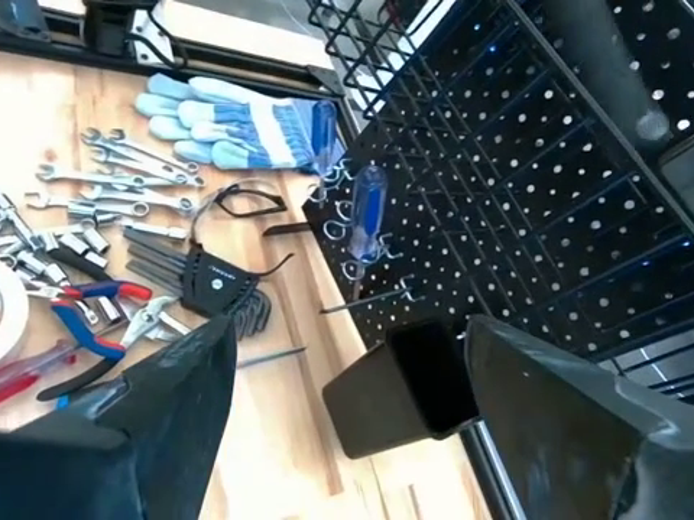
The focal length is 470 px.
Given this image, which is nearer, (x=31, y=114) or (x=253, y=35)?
(x=31, y=114)

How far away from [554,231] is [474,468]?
1.133 feet

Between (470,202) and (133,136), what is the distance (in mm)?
410

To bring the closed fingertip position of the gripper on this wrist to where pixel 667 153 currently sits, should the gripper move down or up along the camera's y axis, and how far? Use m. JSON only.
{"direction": "up", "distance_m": 0.087}

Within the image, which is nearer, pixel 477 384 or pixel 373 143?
pixel 477 384

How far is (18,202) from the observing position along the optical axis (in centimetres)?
44.8

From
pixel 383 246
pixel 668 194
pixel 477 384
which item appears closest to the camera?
pixel 477 384

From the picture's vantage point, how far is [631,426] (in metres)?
0.06

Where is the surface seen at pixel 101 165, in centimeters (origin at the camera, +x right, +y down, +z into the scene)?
(-28.3, -10.9, 51.7)

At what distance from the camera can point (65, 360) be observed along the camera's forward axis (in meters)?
0.39

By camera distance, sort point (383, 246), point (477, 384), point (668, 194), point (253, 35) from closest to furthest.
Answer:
point (477, 384)
point (668, 194)
point (383, 246)
point (253, 35)

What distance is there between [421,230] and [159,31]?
46.6cm

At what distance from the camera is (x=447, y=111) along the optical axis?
17.17 inches

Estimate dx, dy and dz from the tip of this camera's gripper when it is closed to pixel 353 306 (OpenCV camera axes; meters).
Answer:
(0.005, 0.037, 0.448)

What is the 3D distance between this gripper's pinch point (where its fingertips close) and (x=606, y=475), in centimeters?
5.5

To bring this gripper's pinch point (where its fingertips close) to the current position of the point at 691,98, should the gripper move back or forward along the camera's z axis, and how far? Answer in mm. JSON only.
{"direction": "forward", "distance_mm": 200}

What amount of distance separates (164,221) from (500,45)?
0.39m

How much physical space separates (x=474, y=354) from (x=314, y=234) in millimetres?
509

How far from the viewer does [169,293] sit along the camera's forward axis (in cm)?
48.4

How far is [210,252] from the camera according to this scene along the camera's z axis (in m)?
0.54

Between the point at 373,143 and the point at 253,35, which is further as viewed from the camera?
the point at 253,35

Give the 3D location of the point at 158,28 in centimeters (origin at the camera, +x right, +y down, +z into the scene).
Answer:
(-25.9, -31.9, 62.2)

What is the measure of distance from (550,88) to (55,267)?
1.489 feet

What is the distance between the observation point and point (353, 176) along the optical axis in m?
0.50

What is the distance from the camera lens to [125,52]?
0.59 m

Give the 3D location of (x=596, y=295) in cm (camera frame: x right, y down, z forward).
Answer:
(18.0, 2.6, 35.7)

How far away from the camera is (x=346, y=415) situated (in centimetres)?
47.1
